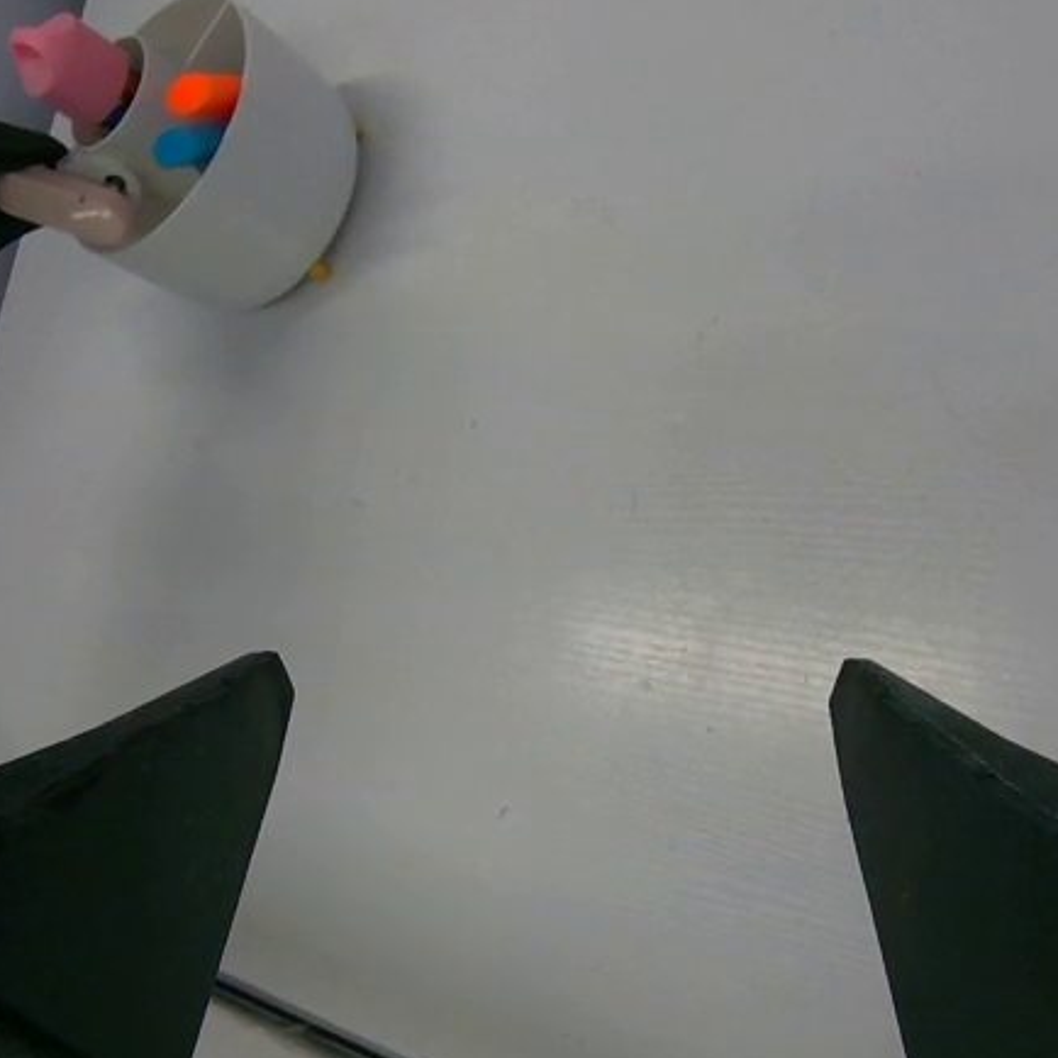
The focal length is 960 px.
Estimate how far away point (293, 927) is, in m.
0.447
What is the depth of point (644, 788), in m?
0.369
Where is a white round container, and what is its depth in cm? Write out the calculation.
Location: (232, 235)
Opposite edges: (155, 283), (282, 41)
Size in pixels = sqrt((282 - 155)**2 + (283 - 41)**2) = 273 px
True size ~ 13.7 cm
Depth = focal length * true size / size in pixels = 960 * 13.7 / 273 = 48.2 cm
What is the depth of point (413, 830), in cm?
42.3
